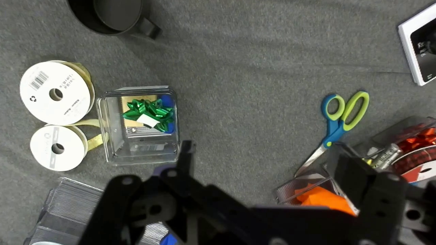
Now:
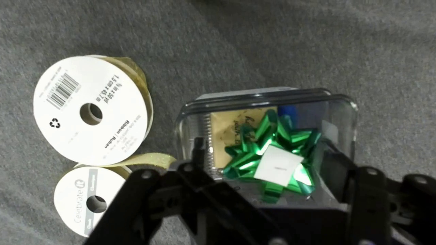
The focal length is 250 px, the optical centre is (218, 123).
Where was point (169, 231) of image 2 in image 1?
[104, 169]
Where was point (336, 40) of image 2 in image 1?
[198, 62]
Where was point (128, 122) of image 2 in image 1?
[78, 100]
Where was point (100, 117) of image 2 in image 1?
[61, 96]
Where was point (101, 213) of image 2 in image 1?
[60, 155]
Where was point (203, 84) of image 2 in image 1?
[125, 81]
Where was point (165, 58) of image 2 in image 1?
[101, 65]
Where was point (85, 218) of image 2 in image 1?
[50, 157]
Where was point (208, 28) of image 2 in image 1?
[127, 50]
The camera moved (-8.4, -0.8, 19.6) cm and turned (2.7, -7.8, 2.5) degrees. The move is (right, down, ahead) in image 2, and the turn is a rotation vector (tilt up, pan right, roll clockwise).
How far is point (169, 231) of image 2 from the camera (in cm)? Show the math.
Same point in image 1: (104, 169)
Lens distortion: small
Without the rotation = (104, 169) rotated by (-2.7, 7.8, -2.5) degrees = (144, 183)
Shift in y = 183 − 231 = -48 px
Pixels from centre = 183 − 123 = 60 px
Depth = (focal length × move down − pixels from centre × move ahead) ÷ shift = (250 × (-0.8) − 60 × 19.6) ÷ (-48) = (-200 − 1176) ÷ (-48) = -1376 ÷ (-48) = 28.7 cm
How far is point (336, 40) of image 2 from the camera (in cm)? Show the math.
Same point in image 1: (198, 62)
Lens distortion: small
Without the rotation = (198, 62) rotated by (-2.7, 7.8, -2.5) degrees = (230, 75)
Shift in x = 230 − 336 = -106 px
Pixels from centre = 230 − 218 = 12 px
Depth = (focal length × move right − pixels from centre × move ahead) ÷ shift = (250 × (-8.4) − 12 × 19.6) ÷ (-106) = (-2100 − 235.2) ÷ (-106) = -2335.2 ÷ (-106) = 22.0 cm
